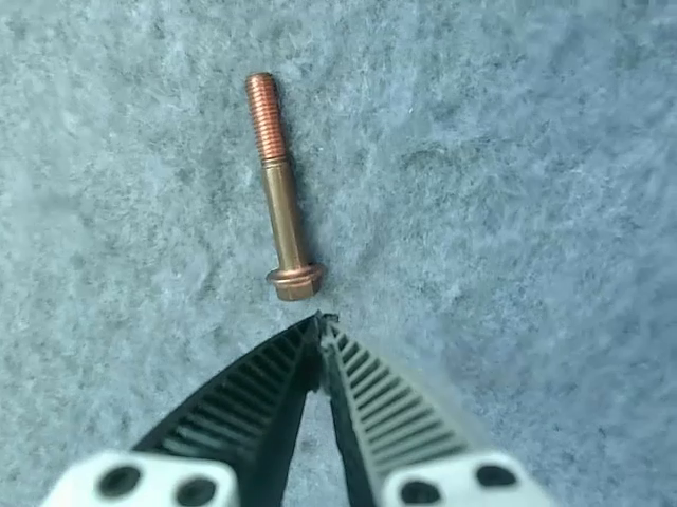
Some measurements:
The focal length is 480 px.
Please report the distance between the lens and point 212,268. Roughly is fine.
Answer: about 0.18 m
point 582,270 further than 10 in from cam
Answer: no
